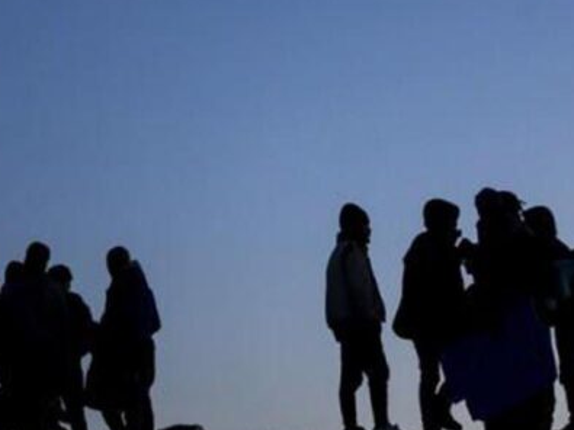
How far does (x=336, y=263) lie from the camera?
43.7ft

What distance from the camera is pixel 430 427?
12.0m

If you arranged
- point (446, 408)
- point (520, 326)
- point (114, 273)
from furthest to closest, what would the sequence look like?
point (114, 273) → point (446, 408) → point (520, 326)

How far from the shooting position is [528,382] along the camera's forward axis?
30.1 ft

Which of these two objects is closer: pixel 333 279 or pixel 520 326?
pixel 520 326

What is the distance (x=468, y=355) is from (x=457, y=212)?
250cm

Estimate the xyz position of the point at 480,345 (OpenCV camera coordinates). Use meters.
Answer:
(1.22, 0.82, 9.50)

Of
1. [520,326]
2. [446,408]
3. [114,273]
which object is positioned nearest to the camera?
[520,326]

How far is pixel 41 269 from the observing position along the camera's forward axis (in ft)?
42.2

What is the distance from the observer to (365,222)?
44.1 ft

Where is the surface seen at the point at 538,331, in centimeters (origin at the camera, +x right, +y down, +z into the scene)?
(156, 73, 930)

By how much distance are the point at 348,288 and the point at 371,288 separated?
0.21 m

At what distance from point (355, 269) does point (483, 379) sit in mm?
3887

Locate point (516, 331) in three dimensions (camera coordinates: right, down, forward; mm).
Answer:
(1427, 727, 9328)

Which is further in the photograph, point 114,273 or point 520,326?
point 114,273

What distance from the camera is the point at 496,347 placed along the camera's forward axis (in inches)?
370

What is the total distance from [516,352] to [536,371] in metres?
0.18

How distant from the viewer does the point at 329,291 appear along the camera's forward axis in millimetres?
13282

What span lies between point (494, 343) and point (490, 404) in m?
0.38

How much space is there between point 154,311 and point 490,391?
5.48m

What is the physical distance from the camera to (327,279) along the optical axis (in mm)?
13370

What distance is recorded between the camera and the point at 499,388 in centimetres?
930
